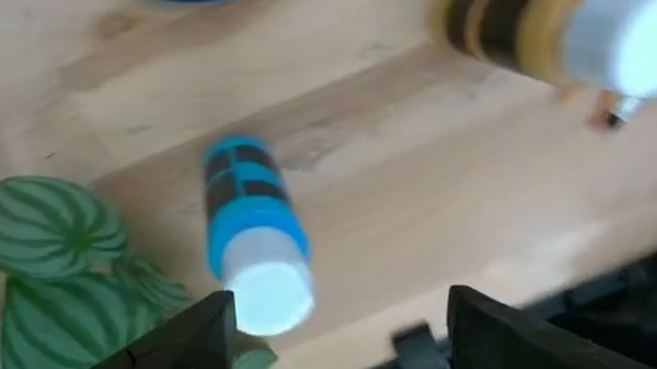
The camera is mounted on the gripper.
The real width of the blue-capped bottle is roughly 3.2 centimetres.
